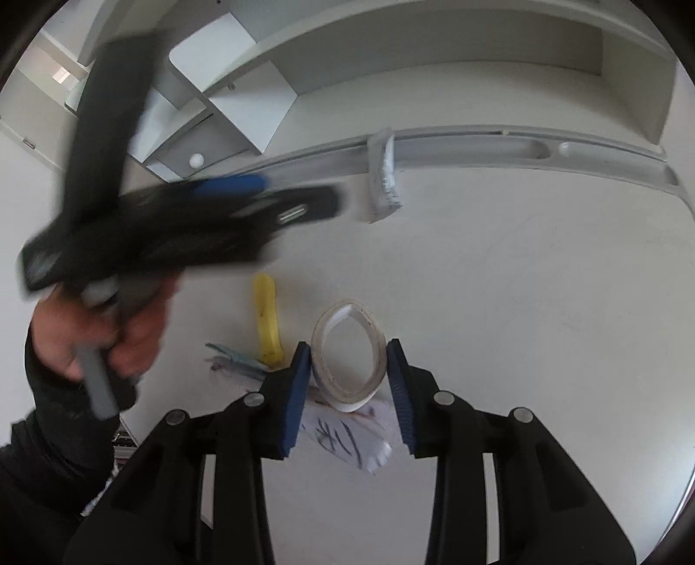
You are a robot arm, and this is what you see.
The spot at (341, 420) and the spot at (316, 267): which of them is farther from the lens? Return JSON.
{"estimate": "spot at (316, 267)"}

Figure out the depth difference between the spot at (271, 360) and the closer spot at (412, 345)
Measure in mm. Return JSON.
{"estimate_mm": 28}

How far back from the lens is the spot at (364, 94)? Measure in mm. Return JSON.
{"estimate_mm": 267}

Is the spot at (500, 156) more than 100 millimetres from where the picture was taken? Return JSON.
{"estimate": true}

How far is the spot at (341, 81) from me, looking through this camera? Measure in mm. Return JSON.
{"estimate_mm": 302}

